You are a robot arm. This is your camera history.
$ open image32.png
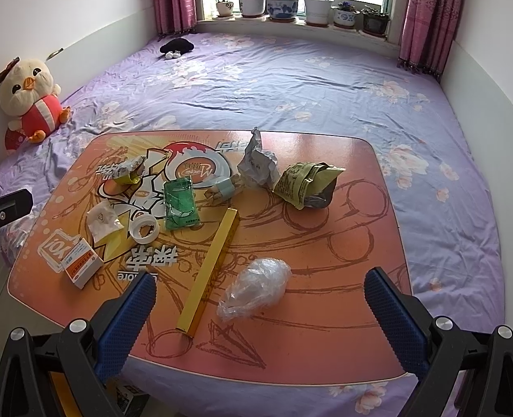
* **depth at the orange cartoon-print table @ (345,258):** 27.5 centimetres
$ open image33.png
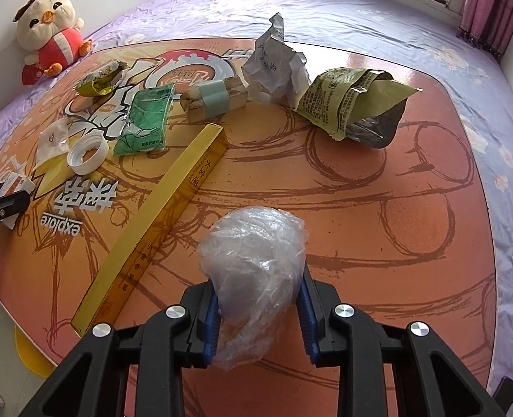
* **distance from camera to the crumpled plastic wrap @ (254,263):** 9.1 centimetres
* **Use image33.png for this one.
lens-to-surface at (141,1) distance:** 108.1 centimetres
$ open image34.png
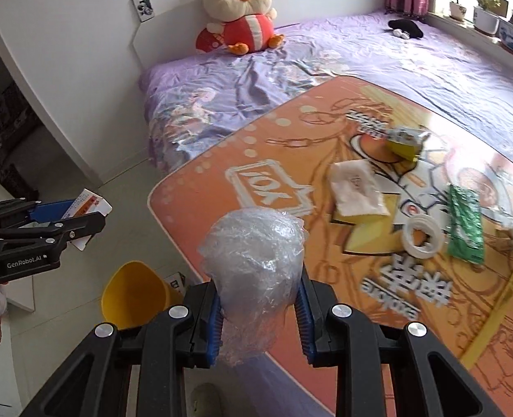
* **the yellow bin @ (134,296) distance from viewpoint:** 72.0 centimetres
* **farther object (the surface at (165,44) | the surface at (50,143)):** The surface at (50,143)
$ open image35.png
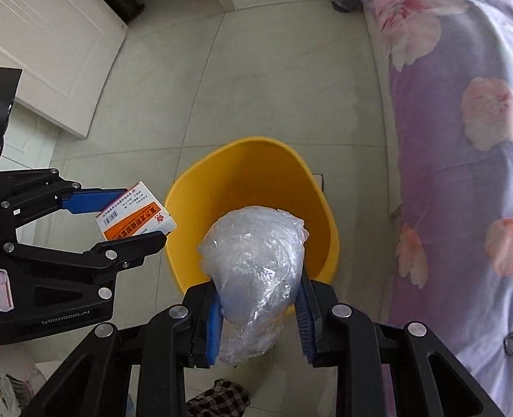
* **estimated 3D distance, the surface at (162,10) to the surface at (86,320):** 181.1 centimetres
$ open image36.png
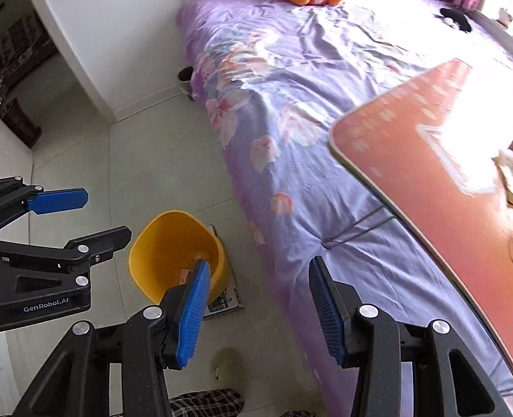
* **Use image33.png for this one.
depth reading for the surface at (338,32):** 78.7 centimetres
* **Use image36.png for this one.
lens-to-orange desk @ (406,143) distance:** 18.8 centimetres
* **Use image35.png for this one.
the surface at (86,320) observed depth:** 9.1 centimetres
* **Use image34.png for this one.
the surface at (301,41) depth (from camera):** 101.6 centimetres
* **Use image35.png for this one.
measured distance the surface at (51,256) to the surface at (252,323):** 10.5 centimetres
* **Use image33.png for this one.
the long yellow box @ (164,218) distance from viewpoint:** 13.8 centimetres
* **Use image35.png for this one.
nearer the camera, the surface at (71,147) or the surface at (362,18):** The surface at (362,18)
